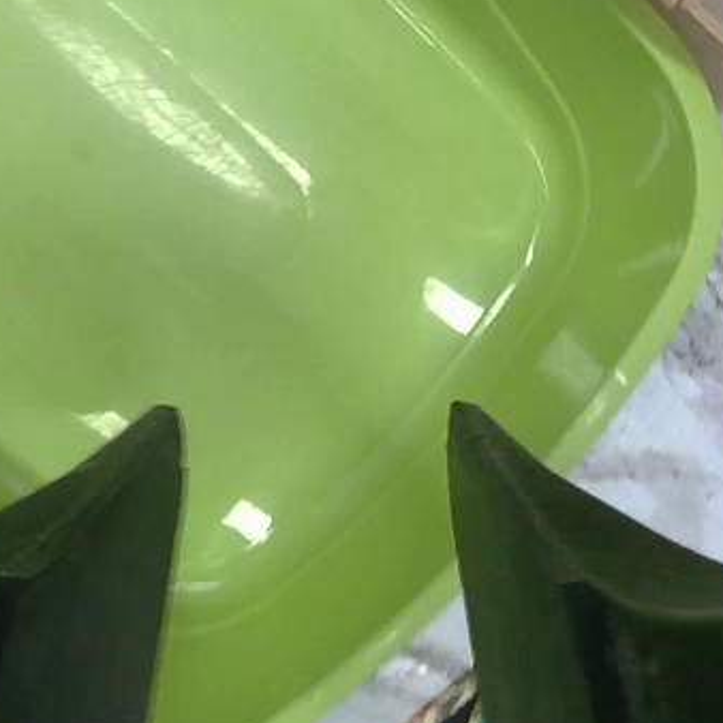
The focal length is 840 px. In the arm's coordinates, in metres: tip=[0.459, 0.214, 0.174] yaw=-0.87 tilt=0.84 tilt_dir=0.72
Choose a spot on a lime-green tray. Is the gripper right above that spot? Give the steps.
Lime-green tray: at (80, 110)
Going straight down, the gripper lands at: (342, 352)
Offset right in the image ≈ -0.091 m
Offset up in the image ≈ 0.087 m
Image right, in the arm's axes = (cos(yaw), sin(yaw)) = (cos(-0.87), sin(-0.87)) = (0.645, -0.764)
Image up, in the arm's axes = (-sin(yaw), cos(yaw)) = (0.764, 0.645)
Move = offset right × image right + offset up × image up = -0.091 × (0.645, -0.764) + 0.087 × (0.764, 0.645) = (0.008, 0.126) m
Target = tip + move = (0.459, 0.214) + (0.008, 0.126) = (0.467, 0.340) m
Distance to move = √(0.008² + 0.126²) = 0.126 m
Lined up (within 0.02 m)? 0.126 ≥ 0.02, so no
